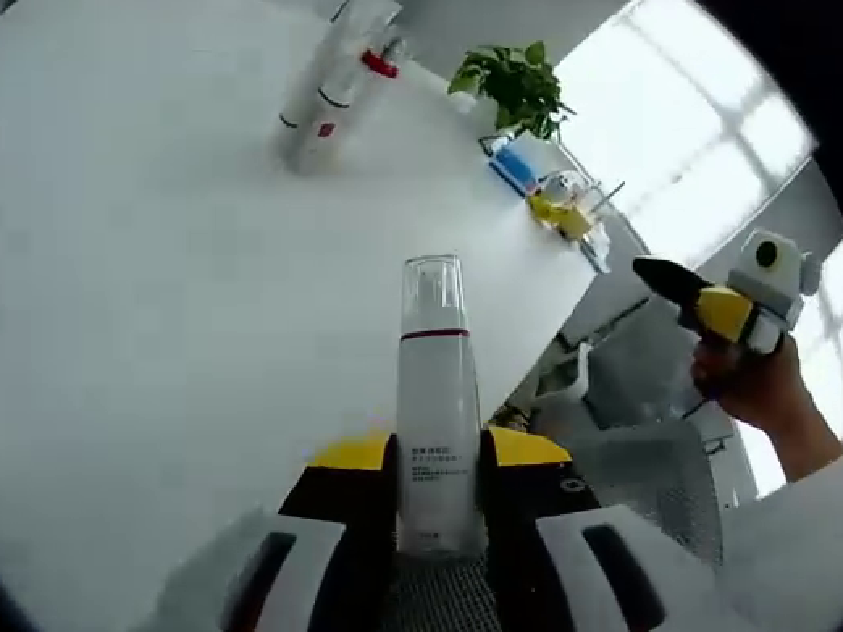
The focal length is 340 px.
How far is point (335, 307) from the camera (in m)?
0.249
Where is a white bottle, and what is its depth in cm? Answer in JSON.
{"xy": [438, 409], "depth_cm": 10.0}
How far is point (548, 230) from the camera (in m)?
0.884
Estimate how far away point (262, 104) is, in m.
0.342
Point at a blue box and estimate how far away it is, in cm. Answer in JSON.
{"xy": [517, 165], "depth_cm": 86.6}
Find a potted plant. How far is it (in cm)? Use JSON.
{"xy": [511, 86], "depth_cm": 92.9}
